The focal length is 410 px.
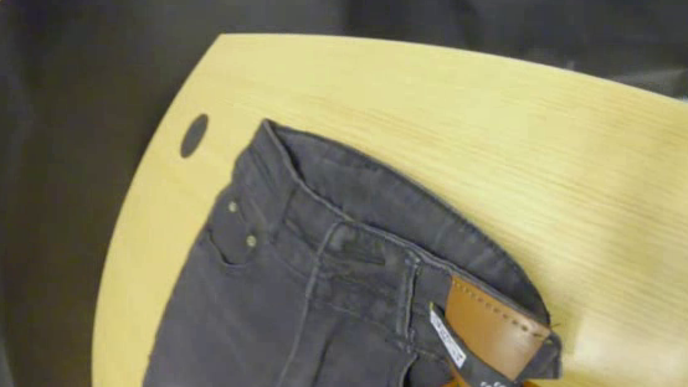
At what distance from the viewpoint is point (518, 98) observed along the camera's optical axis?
20.0 cm

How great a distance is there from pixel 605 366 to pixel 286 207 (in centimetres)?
21.0

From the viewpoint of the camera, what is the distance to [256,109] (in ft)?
1.20

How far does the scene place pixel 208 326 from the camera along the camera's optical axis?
28.9cm

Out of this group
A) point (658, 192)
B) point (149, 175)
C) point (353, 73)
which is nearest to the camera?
point (658, 192)

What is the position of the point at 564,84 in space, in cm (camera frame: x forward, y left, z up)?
(18.5, -11.4, 7.0)

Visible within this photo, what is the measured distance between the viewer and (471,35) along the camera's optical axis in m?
0.78

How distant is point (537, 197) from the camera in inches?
6.77

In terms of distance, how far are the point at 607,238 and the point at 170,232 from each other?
0.39 meters

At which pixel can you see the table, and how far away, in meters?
(683,201), 0.125 meters

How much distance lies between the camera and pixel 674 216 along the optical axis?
0.413 ft

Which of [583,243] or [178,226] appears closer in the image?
[583,243]

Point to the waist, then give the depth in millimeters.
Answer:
(337, 249), 221 millimeters

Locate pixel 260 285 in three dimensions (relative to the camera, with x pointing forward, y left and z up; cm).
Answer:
(25.8, 5.9, -6.7)

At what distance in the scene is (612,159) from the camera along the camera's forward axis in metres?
0.15

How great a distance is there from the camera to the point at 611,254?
0.14 meters

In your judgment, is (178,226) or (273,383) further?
(178,226)

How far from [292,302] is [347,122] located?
0.14m

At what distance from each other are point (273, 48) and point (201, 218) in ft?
0.67
